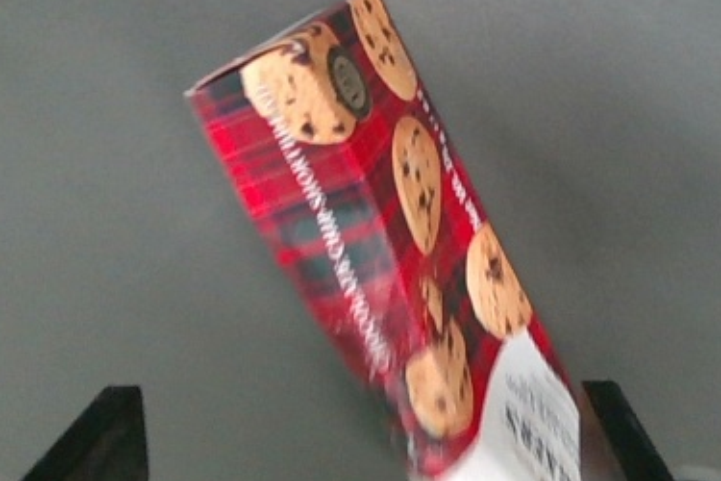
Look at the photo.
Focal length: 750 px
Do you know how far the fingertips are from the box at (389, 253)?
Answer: 7.8 centimeters
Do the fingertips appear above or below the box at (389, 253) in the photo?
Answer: below
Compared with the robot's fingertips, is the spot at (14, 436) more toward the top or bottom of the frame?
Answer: bottom
